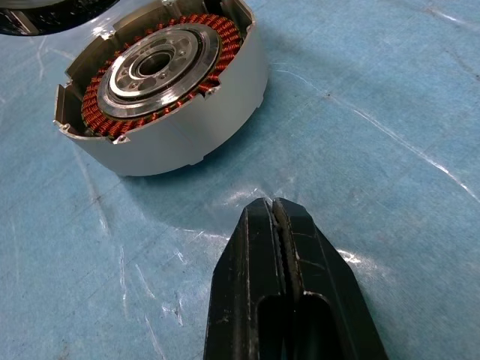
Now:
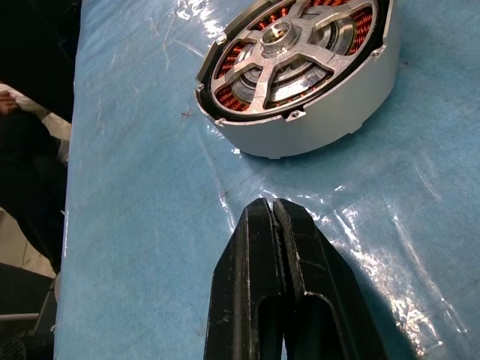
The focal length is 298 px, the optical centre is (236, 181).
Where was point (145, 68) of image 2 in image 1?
[15, 77]
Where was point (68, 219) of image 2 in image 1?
out of view
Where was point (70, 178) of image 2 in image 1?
out of view
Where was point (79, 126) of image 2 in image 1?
out of view
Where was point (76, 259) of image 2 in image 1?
out of view
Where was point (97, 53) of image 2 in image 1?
out of view
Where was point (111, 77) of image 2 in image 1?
out of view
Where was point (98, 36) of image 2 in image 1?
out of view
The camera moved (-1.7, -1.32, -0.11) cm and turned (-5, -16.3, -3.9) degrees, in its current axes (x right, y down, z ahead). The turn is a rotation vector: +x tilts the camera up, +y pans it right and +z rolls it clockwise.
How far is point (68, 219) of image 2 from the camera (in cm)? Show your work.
Match in image 1: out of view, so can't triangulate
Estimated depth ~ 22.3 cm
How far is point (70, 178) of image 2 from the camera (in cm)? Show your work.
Match in image 1: out of view, so can't triangulate
Estimated depth ~ 25.2 cm
